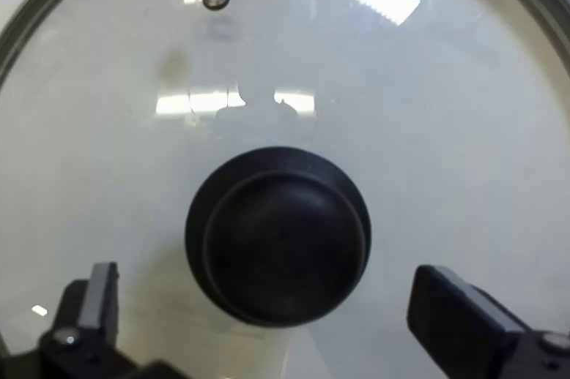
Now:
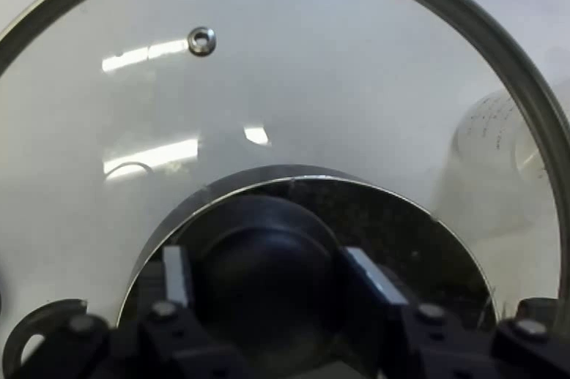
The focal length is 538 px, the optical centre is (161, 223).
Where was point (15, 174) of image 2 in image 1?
out of view
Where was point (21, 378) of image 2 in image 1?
on the gripper
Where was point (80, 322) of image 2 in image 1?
on the gripper
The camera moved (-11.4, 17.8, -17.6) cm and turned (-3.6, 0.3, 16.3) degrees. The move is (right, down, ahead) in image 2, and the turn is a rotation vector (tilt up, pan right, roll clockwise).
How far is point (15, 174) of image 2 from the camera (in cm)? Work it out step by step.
Match in image 1: out of view, so can't triangulate
Estimated depth: about 22.2 cm
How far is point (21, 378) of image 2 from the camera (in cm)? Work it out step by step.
Match in image 1: it moves with the camera, so can't triangulate
Estimated depth: about 10.1 cm
